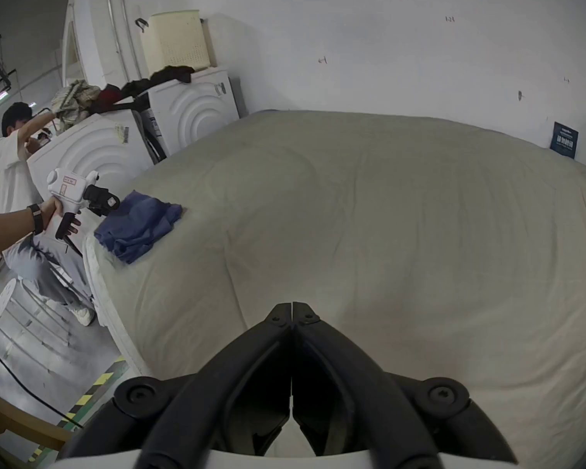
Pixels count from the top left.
nearer of the spot at x=199, y=90 and the spot at x=216, y=255	The spot at x=216, y=255.
the spot at x=209, y=196 camera range	0.51 meters.
the spot at x=436, y=366 depth	0.18 meters.
